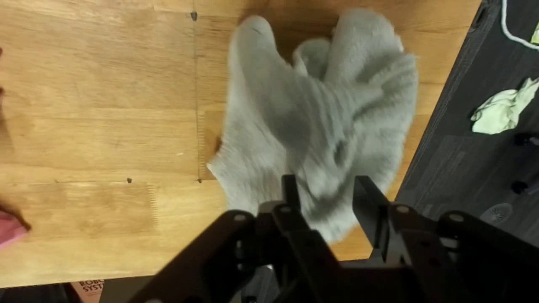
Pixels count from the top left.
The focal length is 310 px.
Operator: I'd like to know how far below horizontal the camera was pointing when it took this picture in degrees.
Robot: 55 degrees.
